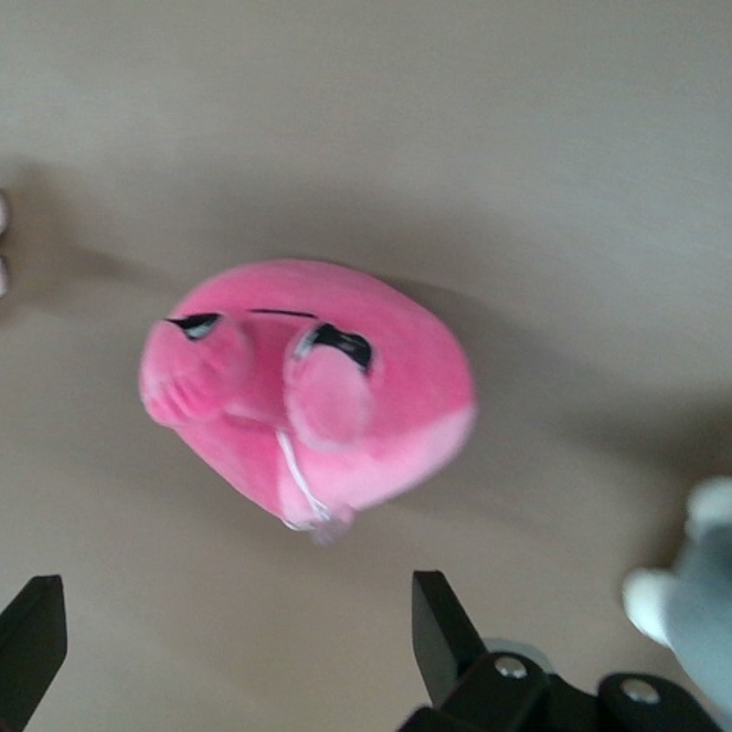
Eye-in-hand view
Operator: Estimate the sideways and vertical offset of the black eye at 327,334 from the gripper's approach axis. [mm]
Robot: Right: 31 millimeters, then up: 64 millimeters.
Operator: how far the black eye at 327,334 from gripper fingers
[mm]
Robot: 106 millimeters.
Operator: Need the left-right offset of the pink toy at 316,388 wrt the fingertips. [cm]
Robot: Right: 2.6 centimeters.
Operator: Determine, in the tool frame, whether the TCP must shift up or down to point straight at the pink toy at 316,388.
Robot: Up.
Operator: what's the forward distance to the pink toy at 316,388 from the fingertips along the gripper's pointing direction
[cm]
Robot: 6.7 centimeters.
